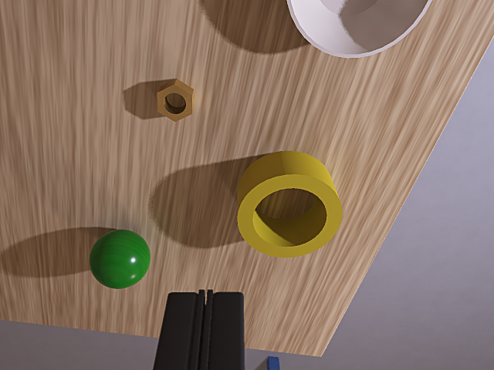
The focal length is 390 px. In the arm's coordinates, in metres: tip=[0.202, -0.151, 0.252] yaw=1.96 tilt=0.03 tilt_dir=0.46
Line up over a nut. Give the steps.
Nut: pixel (171, 109)
Where the gripper would land: (226, 71)
Gap right in the image ≈ -0.052 m
Gap up in the image ≈ -0.035 m
Image right, in the arm's axes = (cos(yaw), sin(yaw)) = (cos(1.96), sin(1.96)) = (-0.379, 0.925)
Image up, in the arm's axes = (-sin(yaw), cos(yaw)) = (-0.925, -0.379)
Move = gap right × image right + gap up × image up = -0.052 × (-0.379, 0.925) + (-0.035) × (-0.925, -0.379) = (0.052, -0.035) m
Target = tip + move = (0.202, -0.151) + (0.052, -0.035) = (0.254, -0.186) m
Length of the move = √(0.052² + (-0.035)²) = 0.063 m
Already lined up (within 0.02 m)? 0.063 ≥ 0.02, so no
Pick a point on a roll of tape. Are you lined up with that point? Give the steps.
Roll of tape: pixel (295, 229)
Where the gripper would land: (226, 71)
Gap right in the image ≈ 0.077 m
Gap up in the image ≈ -0.173 m
Image right, in the arm's axes = (cos(yaw), sin(yaw)) = (cos(1.96), sin(1.96)) = (-0.379, 0.925)
Image up, in the arm's axes = (-sin(yaw), cos(yaw)) = (-0.925, -0.379)
Move = gap right × image right + gap up × image up = 0.077 × (-0.379, 0.925) + (-0.173) × (-0.925, -0.379) = (0.131, 0.137) m
Target = tip + move = (0.202, -0.151) + (0.131, 0.137) = (0.333, -0.014) m
Length of the move = √(0.131² + 0.137²) = 0.190 m
Lined up (within 0.02 m)? 0.190 ≥ 0.02, so no
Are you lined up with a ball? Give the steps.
Ball: pixel (120, 259)
Where the gripper would land: (226, 71)
Gap right in the image ≈ -0.113 m
Gap up in the image ≈ -0.184 m
Image right, in the arm's axes = (cos(yaw), sin(yaw)) = (cos(1.96), sin(1.96)) = (-0.379, 0.925)
Image up, in the arm's axes = (-sin(yaw), cos(yaw)) = (-0.925, -0.379)
Move = gap right × image right + gap up × image up = -0.113 × (-0.379, 0.925) + (-0.184) × (-0.925, -0.379) = (0.213, -0.035) m
Target = tip + move = (0.202, -0.151) + (0.213, -0.035) = (0.415, -0.186) m
Length of the move = √(0.213² + (-0.035)²) = 0.216 m
Lined up (within 0.02 m)? 0.216 ≥ 0.02, so no
